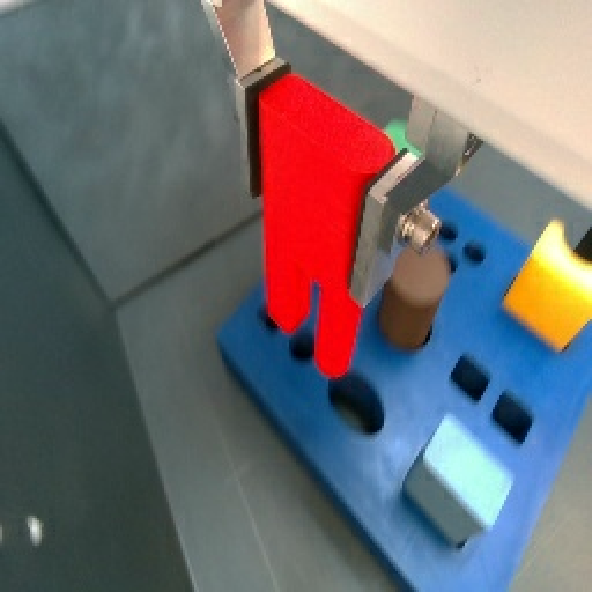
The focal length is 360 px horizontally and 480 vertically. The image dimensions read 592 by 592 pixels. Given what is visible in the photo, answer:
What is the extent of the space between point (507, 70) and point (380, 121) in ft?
1.33

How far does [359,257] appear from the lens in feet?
0.40

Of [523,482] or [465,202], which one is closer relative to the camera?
[523,482]

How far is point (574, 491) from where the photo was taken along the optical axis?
0.27 m

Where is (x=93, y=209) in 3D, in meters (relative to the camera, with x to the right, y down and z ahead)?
(-0.187, -0.064, 0.344)

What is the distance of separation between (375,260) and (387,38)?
0.05 m

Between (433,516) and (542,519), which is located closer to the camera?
(433,516)

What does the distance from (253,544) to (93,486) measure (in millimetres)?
117

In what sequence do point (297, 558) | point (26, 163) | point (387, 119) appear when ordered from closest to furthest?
point (297, 558) < point (26, 163) < point (387, 119)

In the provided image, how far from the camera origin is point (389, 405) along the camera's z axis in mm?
258

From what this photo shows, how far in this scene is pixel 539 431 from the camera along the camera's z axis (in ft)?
0.80

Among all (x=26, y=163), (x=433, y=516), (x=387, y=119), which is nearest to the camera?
(x=433, y=516)

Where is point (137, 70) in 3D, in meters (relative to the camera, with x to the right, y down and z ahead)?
(-0.144, -0.163, 0.341)

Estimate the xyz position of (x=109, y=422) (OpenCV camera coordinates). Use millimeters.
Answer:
(-135, 70, 272)

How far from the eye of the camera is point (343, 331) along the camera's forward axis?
159mm

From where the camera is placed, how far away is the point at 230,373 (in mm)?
328

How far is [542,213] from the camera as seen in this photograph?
38.7 centimetres

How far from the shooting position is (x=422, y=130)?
0.10 meters

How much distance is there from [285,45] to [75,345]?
302 mm

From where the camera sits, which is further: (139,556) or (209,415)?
(209,415)

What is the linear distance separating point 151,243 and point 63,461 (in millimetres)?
192

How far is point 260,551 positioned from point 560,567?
213mm

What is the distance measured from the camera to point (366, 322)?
0.939ft
